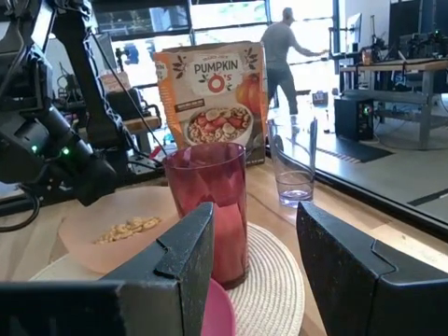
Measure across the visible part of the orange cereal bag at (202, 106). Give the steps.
Physical size ~ 23.4 cm
Edges: (164, 109), (266, 101)
Size in pixels = sqrt((266 - 164)**2 + (109 - 101)**2) = 102 px
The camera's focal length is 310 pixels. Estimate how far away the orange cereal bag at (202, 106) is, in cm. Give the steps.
Distance from the camera = focal length * physical size / size in pixels = 310 * 23.4 / 102 = 71.1 cm
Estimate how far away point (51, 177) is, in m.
0.437
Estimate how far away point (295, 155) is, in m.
0.491
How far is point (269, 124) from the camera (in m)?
0.512
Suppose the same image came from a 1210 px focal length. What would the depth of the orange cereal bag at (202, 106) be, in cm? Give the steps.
Distance from the camera = focal length * physical size / size in pixels = 1210 * 23.4 / 102 = 277.6 cm
